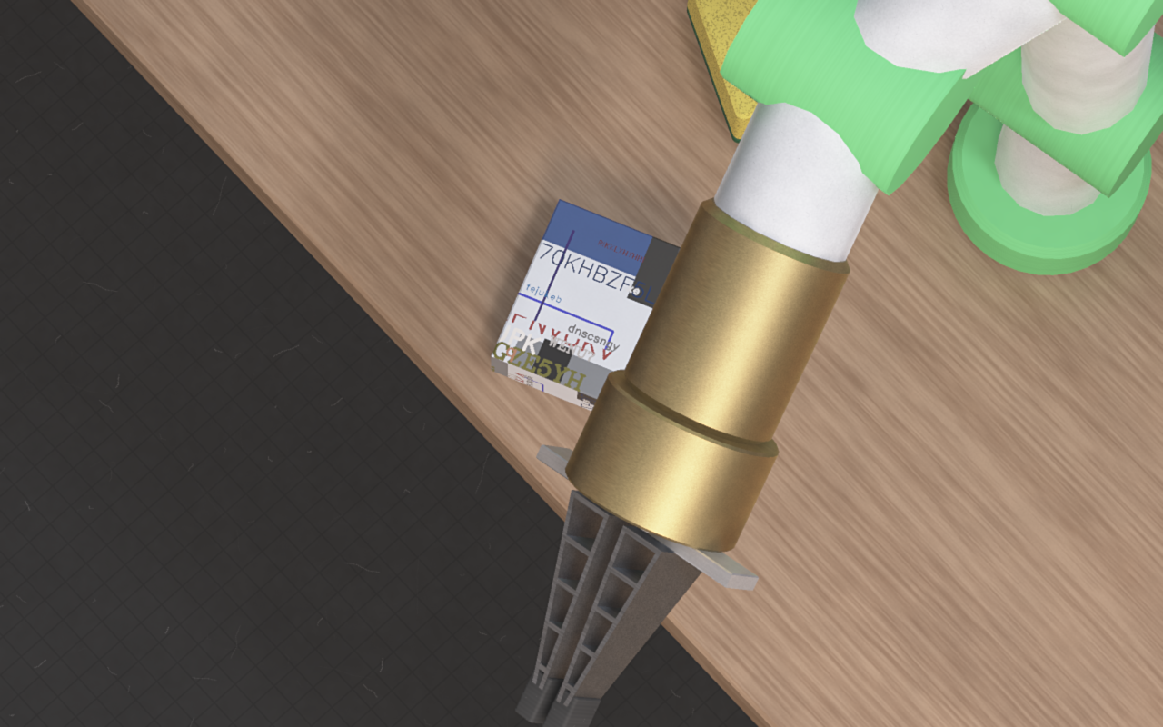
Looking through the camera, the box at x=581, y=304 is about 6.7 feet away.
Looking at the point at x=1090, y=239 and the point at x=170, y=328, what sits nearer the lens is the point at x=1090, y=239.
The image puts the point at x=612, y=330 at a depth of 6.7 feet.
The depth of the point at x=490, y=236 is 6.8 feet.
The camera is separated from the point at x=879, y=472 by 6.7 feet.
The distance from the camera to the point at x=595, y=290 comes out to 6.7 feet.
